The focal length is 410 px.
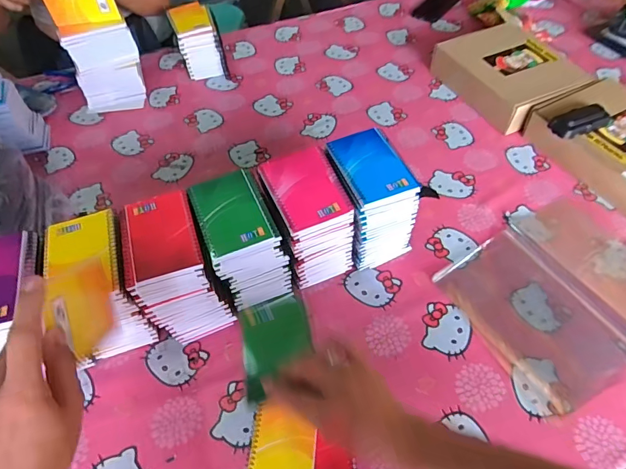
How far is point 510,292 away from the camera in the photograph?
672 millimetres

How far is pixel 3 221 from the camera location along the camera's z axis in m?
0.676

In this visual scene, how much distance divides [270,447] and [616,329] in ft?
1.744

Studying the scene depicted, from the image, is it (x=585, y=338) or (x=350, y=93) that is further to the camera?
(x=350, y=93)

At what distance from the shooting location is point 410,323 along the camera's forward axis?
629mm

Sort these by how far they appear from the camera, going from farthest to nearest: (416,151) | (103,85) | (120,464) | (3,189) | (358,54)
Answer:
(358,54) → (103,85) → (416,151) → (3,189) → (120,464)

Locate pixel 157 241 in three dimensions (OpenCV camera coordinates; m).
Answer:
(-0.199, 0.009, 0.527)

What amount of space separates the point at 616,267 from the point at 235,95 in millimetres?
860

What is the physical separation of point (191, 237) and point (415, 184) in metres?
0.303

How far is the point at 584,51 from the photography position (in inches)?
43.58

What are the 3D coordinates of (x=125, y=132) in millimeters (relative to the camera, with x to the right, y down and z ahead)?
(-424, -231, 931)

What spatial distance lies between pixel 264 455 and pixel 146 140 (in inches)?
27.46

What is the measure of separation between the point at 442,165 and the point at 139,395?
2.210 feet

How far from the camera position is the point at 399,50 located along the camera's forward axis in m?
1.103

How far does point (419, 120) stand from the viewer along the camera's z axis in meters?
0.921

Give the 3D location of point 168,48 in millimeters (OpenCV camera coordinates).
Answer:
(-406, -525, 1166)

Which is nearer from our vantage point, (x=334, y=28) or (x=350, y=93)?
(x=350, y=93)

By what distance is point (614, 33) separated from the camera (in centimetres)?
107.8

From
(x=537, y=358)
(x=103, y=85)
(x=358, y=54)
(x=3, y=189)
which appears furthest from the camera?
(x=358, y=54)

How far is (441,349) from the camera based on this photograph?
60.9 centimetres

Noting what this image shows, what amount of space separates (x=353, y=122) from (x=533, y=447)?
679 millimetres

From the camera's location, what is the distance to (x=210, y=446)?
1.765 ft

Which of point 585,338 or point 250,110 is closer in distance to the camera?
point 585,338
